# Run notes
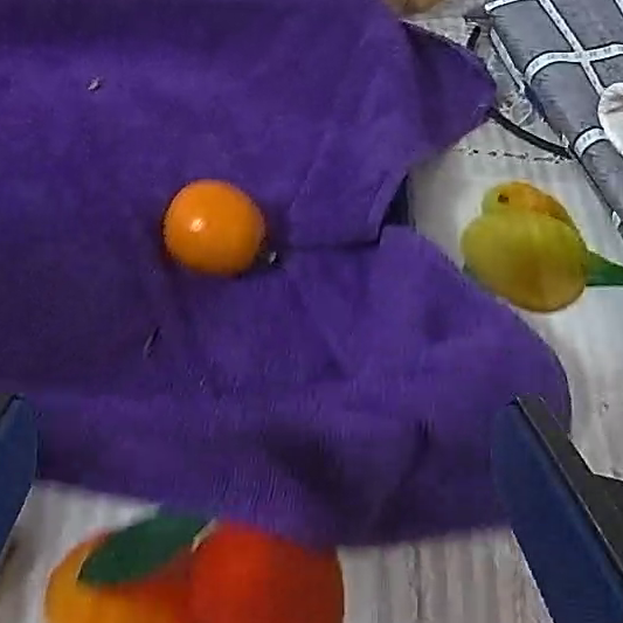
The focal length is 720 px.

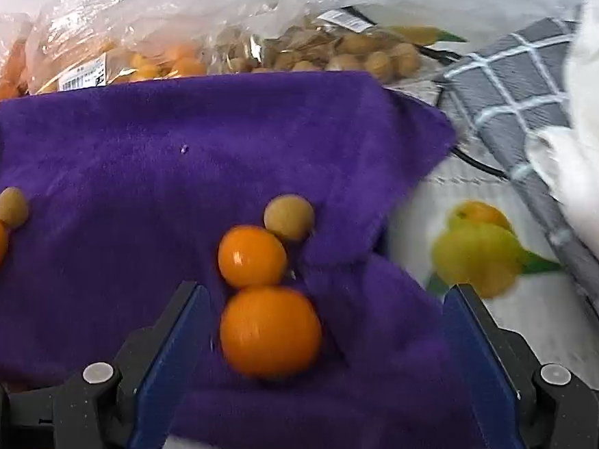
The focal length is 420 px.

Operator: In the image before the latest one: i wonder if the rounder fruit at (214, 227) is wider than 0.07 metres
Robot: No
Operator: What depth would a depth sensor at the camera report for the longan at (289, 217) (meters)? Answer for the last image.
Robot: 0.209 metres
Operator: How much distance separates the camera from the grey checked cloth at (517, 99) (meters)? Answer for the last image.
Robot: 0.240 metres
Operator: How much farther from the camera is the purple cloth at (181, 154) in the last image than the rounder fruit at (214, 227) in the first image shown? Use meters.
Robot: 0.039 metres
